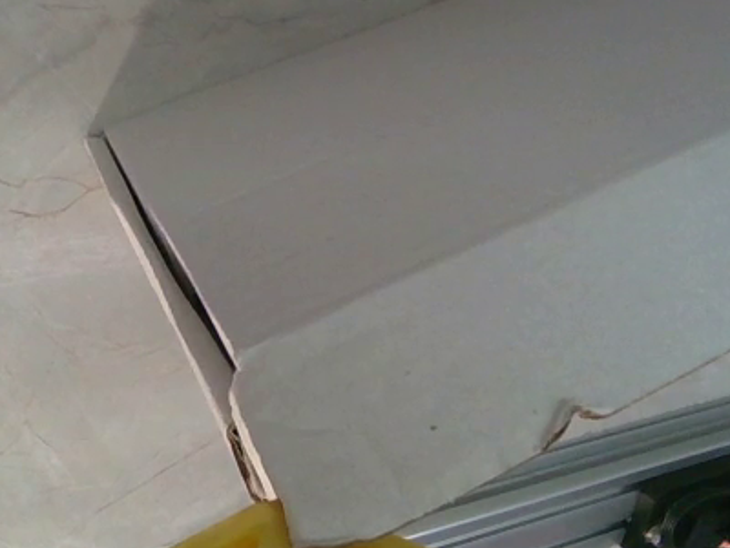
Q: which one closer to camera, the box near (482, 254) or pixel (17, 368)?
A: Between the box near (482, 254) and pixel (17, 368), the one closer to the camera is the box near (482, 254).
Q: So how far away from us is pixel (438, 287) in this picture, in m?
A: From the viewpoint of this photo, pixel (438, 287) is 0.094 m away.
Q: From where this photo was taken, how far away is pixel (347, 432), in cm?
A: From the viewpoint of this photo, pixel (347, 432) is 8.7 cm away.
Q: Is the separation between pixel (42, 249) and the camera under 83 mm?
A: no
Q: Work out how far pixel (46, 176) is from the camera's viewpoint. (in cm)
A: In this image, the depth of pixel (46, 176) is roughly 19.0 cm.
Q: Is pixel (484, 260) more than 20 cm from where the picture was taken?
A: no
